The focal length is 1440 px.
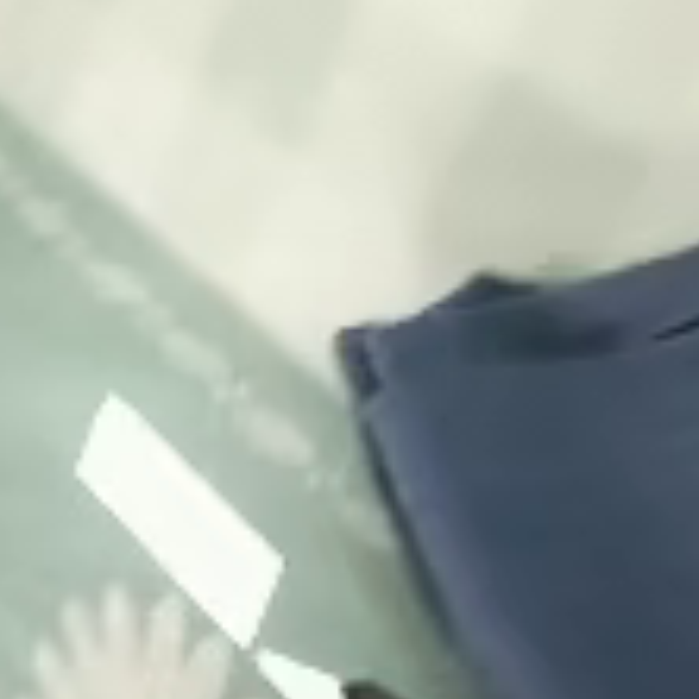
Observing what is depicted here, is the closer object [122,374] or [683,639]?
[683,639]

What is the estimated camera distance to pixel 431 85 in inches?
11.67

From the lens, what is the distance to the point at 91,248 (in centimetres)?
37.5

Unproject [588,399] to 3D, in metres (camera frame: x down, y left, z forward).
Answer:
(0.009, -0.042, 0.266)

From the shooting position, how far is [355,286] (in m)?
0.311

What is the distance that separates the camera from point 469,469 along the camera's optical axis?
27.5 centimetres

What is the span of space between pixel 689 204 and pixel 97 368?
0.172 m

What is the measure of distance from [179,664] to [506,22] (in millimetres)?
173

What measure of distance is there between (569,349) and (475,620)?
53 mm

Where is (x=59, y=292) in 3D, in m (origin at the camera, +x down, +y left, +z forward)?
(-0.016, 0.078, 0.385)

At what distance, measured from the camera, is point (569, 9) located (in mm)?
274

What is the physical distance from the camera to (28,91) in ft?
1.294

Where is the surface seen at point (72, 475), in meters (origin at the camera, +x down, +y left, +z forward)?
(0.034, 0.075, 0.384)

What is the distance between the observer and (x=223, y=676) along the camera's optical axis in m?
0.343

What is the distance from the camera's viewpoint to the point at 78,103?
1.241ft

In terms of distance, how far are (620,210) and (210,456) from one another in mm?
122

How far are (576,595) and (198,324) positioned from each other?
0.405ft

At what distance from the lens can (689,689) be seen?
25.3 centimetres

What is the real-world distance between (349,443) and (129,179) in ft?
0.322
